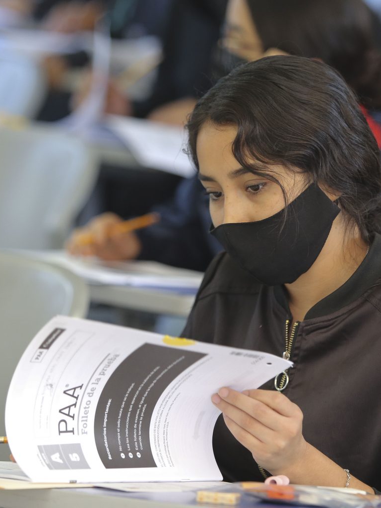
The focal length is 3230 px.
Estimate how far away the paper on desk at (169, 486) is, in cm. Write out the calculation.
Opposite edges: (93, 486), (225, 484)
True size ≈ 13.7 cm
Size in the image = √((225 - 93)² + (486 - 484)²) = 132 px
Distance = focal length × true size / size in the image = 3230 × 13.7 / 132 = 335.2 cm
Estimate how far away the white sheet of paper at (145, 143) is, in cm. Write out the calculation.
Opposite edges: (107, 119), (193, 173)
True size ≈ 18.6 cm
Size in the image = √((193 - 107)² + (173 - 119)²) = 102 px
Distance = focal length × true size / size in the image = 3230 × 18.6 / 102 = 589.0 cm
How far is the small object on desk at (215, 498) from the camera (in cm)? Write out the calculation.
Opposite edges: (195, 497), (239, 500)
True size ≈ 4.4 cm
Size in the image = √((239 - 195)² + (500 - 497)²) = 44 px
Distance = focal length × true size / size in the image = 3230 × 4.4 / 44 = 323.0 cm
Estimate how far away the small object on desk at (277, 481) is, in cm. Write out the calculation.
Opposite edges: (264, 481), (290, 481)
True size ≈ 2.7 cm
Size in the image = 290 - 264 = 26 px
Distance = focal length × true size / size in the image = 3230 × 2.7 / 26 = 335.4 cm
